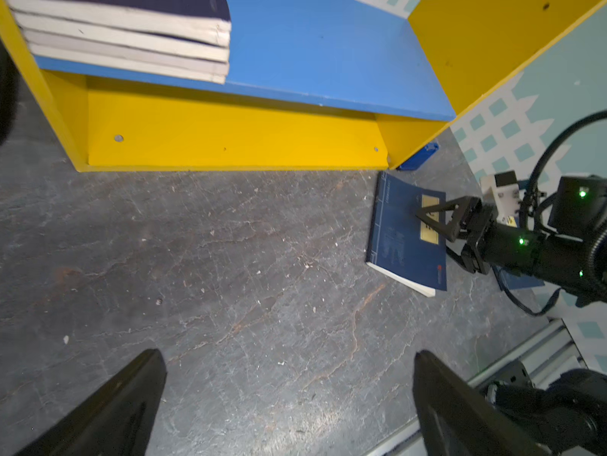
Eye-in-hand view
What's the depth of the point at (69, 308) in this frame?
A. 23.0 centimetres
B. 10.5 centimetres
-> A
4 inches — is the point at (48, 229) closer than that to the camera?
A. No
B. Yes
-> A
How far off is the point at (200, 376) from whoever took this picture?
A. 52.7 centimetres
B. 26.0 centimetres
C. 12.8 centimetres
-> B
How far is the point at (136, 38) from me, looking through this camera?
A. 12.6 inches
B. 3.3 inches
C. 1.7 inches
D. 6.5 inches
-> D
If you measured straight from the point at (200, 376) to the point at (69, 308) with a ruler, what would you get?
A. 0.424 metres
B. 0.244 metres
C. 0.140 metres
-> C
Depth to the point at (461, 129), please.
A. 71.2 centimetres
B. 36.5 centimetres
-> A
